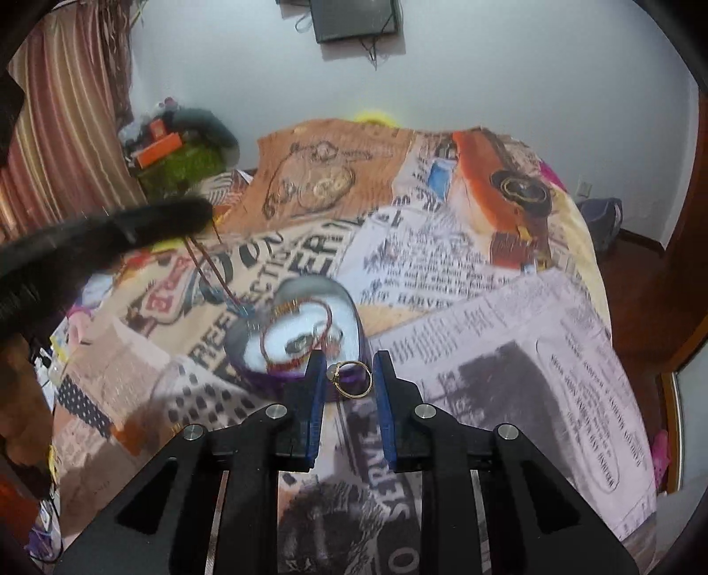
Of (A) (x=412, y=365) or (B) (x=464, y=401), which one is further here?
(A) (x=412, y=365)

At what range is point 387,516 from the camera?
10.3 centimetres

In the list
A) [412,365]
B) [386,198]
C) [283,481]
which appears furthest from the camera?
[386,198]

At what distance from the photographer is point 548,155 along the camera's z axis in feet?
3.200

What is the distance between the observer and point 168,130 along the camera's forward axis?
1092mm

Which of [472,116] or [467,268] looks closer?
[467,268]

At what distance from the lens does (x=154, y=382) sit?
0.581 ft

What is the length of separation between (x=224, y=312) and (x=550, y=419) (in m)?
0.273

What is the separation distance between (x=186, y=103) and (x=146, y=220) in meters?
2.002

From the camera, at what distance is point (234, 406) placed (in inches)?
6.68

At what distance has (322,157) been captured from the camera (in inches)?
22.28

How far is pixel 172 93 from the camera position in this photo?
122.1cm

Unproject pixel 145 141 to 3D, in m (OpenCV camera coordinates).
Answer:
(-1.164, -0.885, 1.095)

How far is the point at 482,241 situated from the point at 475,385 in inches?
6.83

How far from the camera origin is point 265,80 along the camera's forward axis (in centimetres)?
112.4

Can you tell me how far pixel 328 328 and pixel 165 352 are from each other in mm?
180

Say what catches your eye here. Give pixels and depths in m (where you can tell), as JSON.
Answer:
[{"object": "heart-shaped tin", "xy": [350, 310], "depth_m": 0.189}, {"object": "pendant", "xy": [241, 307]}, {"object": "gold ring", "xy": [350, 376]}, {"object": "bedspread", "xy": [509, 336], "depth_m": 0.178}]

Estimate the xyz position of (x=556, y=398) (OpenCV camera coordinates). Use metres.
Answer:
(0.140, 0.070, 0.131)
